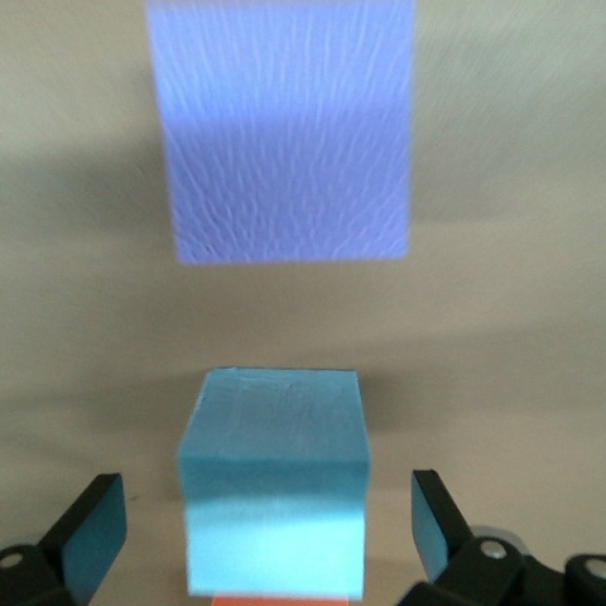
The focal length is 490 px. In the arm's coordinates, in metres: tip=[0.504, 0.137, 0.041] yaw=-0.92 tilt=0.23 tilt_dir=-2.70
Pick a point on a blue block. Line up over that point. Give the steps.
Blue block: at (274, 493)
Spot straight below the gripper: (268, 482)
Error right in the picture ~ 0.004 m
Error up in the picture ~ 0.010 m, after correcting for the viewing angle (in raw pixels, the point is below the landing spot)
Picture right, in the arm's axes = (cos(yaw), sin(yaw)) = (cos(-0.92), sin(-0.92)) = (0.606, -0.796)
Picture up, in the arm's axes = (-sin(yaw), cos(yaw)) = (0.796, 0.606)
Move = error right * picture right + error up * picture up = 0.004 * (0.606, -0.796) + 0.010 * (0.796, 0.606) = (0.010, 0.003) m
New position = tip + move = (0.504, 0.137) + (0.010, 0.003) = (0.514, 0.140) m
Length of the move = sqrt(0.010**2 + 0.003**2) = 0.010 m
Lined up already (within 0.02 m)? 0.010 < 0.02, so yes
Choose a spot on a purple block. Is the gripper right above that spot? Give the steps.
Purple block: at (282, 126)
Spot straight below the gripper: (268, 482)
Error right in the picture ~ 0.008 m
Error up in the picture ~ 0.112 m
Picture right, in the arm's axes = (cos(yaw), sin(yaw)) = (cos(-0.92), sin(-0.92)) = (0.606, -0.796)
Picture up, in the arm's axes = (-sin(yaw), cos(yaw)) = (0.796, 0.606)
Move = error right * picture right + error up * picture up = 0.008 * (0.606, -0.796) + 0.112 * (0.796, 0.606) = (0.094, 0.062) m
New position = tip + move = (0.504, 0.137) + (0.094, 0.062) = (0.598, 0.199) m
Length of the move = sqrt(0.094**2 + 0.062**2) = 0.113 m
Lined up (within 0.02 m)? 0.113 >= 0.02, so no
